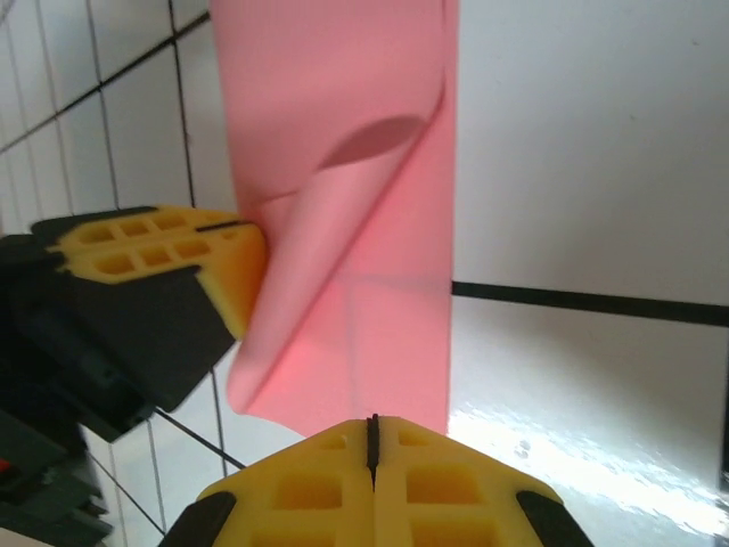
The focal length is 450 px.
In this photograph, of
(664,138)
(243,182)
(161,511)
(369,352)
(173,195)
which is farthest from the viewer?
(161,511)

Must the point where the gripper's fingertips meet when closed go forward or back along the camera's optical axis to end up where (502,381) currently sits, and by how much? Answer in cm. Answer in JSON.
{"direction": "forward", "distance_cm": 2.1}

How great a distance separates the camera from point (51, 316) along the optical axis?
12.0 cm

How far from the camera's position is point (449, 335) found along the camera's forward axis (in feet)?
0.404

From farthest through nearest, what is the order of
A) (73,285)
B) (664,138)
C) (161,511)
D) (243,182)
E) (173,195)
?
1. (161,511)
2. (173,195)
3. (243,182)
4. (73,285)
5. (664,138)

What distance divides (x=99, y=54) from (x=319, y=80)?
194 millimetres

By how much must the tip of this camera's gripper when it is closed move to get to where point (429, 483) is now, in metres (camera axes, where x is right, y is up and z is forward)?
(0.008, 0.002, -0.022)

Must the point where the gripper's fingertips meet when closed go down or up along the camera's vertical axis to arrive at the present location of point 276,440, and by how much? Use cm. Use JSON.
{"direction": "down", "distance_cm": 3.6}

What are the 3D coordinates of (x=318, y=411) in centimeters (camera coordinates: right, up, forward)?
(-1.7, -5.0, 16.9)

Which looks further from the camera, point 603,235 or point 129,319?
point 129,319

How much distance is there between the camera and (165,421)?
279 millimetres

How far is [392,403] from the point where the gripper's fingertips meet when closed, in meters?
0.050

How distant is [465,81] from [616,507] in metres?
0.104

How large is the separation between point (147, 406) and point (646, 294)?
153 millimetres

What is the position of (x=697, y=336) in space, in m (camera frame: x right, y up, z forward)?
(0.063, -0.011, 0.084)

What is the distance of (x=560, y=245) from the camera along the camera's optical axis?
0.099 meters

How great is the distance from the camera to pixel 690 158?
80 millimetres

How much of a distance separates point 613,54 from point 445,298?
6.6cm

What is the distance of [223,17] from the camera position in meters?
0.170

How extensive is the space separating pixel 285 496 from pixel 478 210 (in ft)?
0.252

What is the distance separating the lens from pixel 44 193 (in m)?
0.390

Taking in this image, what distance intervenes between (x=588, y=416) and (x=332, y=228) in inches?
3.13

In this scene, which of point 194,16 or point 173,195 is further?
point 173,195

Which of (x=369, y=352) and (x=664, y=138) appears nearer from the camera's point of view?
(x=664, y=138)

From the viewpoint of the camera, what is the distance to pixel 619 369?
0.310 feet

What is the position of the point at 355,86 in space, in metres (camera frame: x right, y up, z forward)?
(-0.002, 0.056, 0.131)

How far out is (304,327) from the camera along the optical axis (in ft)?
0.547
